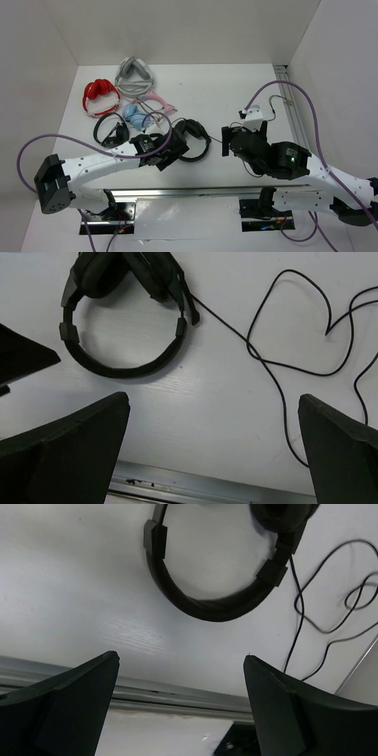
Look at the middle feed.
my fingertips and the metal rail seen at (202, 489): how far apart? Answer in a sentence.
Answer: The metal rail seen at (202, 489) is located 0.277 m from the end effector's fingertips.
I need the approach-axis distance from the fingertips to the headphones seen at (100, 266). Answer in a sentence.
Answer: Ignoring sideways offset, the headphones seen at (100, 266) are ahead of the fingertips along the gripper's pointing direction by 0.246 m.
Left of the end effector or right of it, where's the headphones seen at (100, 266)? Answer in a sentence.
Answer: In the photo, the headphones seen at (100, 266) are found to the left of the gripper.
